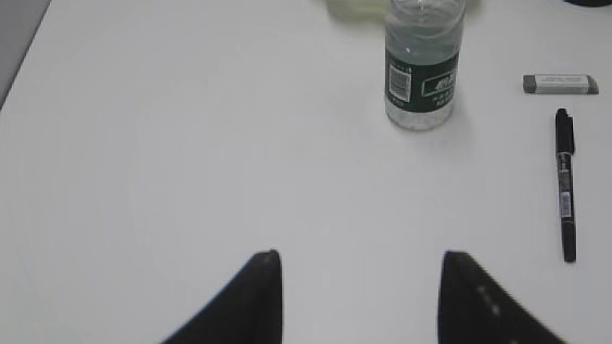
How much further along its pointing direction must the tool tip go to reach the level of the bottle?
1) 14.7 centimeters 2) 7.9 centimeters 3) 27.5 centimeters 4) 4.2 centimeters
3) 27.5 centimeters
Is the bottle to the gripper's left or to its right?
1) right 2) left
1) right
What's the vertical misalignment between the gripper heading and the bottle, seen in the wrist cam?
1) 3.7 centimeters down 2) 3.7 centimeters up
2) 3.7 centimeters up
